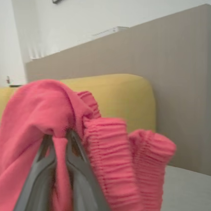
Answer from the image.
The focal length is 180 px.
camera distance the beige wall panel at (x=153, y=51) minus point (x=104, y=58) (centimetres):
-17.6
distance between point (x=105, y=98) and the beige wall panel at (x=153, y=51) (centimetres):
34.9
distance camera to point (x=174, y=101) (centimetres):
87.3
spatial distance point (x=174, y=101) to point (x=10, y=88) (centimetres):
133.8
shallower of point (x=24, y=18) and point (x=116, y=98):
point (x=116, y=98)
